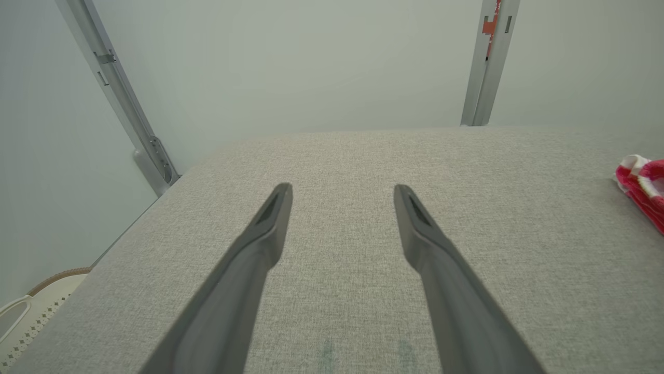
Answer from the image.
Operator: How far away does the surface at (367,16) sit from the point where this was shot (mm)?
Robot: 580 mm
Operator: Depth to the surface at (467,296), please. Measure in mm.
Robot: 62 mm
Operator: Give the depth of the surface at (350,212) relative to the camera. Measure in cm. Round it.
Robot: 26 cm
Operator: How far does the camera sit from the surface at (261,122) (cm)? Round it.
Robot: 77 cm
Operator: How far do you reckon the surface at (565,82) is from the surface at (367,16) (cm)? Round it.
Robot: 52 cm
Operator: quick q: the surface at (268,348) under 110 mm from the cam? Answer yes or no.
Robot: no
